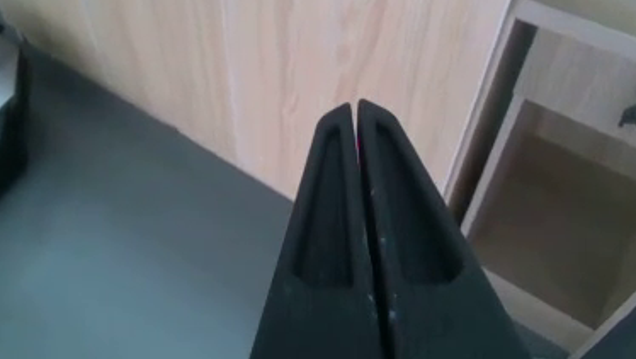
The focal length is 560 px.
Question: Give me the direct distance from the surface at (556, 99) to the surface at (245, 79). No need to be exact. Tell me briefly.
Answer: 442 millimetres

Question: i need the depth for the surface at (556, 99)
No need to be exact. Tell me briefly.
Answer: Roughly 624 millimetres.

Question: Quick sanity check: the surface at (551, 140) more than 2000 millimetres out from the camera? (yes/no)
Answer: no

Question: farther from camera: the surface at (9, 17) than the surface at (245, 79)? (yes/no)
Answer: yes

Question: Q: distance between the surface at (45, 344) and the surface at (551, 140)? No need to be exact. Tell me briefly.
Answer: It comes to 933 millimetres.

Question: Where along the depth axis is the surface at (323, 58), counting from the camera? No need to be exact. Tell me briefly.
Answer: It's 739 millimetres away.

